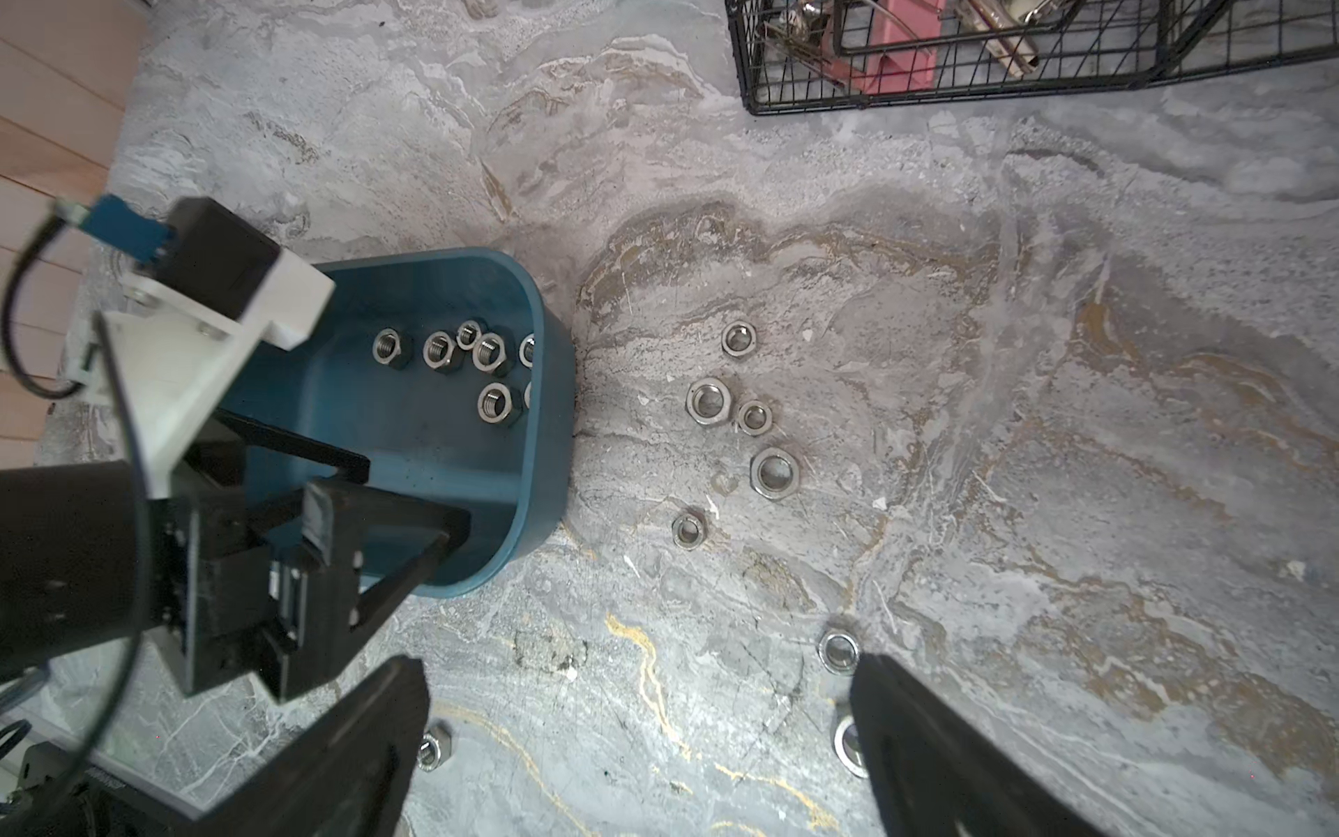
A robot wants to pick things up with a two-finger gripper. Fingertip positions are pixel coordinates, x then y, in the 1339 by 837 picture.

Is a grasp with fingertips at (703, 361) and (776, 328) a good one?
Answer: Yes

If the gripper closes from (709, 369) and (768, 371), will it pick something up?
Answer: No

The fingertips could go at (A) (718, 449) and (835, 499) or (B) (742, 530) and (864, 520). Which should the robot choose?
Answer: A

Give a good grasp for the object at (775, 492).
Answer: [[743, 507], [805, 439]]

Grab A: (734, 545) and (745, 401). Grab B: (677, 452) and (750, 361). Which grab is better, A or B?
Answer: B

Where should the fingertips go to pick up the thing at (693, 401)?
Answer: [[683, 437], [742, 373]]

